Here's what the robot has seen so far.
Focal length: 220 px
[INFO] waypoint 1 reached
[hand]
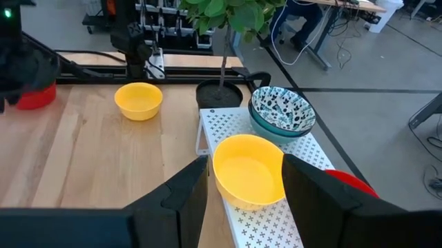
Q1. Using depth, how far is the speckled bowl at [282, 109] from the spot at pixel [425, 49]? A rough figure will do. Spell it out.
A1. five hundred thirty-four centimetres

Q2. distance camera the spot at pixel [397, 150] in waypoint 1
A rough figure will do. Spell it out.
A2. one hundred ninety-seven centimetres

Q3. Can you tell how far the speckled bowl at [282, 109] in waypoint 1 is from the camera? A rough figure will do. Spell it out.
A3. forty-five centimetres

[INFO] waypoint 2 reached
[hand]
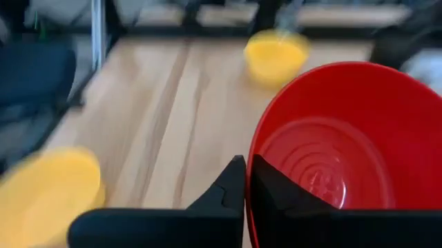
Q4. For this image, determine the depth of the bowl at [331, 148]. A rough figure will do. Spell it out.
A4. fourteen centimetres

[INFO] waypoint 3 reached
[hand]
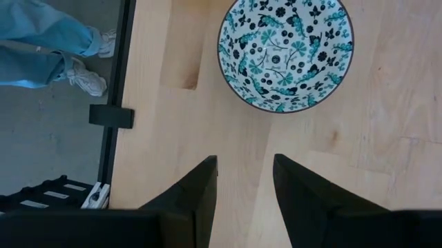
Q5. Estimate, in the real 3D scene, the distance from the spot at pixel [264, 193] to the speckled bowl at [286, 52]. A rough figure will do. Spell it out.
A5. sixteen centimetres

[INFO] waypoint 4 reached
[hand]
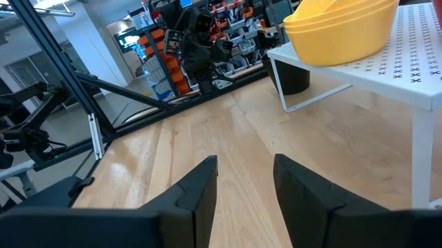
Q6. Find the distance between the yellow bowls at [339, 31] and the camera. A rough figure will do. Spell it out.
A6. twenty-two centimetres

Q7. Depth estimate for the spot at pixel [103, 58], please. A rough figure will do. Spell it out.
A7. four hundred forty-eight centimetres

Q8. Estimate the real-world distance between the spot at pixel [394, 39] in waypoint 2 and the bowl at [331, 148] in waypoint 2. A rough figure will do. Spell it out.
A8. thirty-five centimetres

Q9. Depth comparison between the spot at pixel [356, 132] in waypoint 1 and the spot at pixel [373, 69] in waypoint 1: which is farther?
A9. the spot at pixel [373, 69] in waypoint 1

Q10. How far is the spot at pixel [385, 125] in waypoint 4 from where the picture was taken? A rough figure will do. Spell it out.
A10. thirty-four centimetres

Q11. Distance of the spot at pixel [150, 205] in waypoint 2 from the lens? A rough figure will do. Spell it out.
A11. twenty-nine centimetres

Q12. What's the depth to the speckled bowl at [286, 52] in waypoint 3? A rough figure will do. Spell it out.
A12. twenty-four centimetres

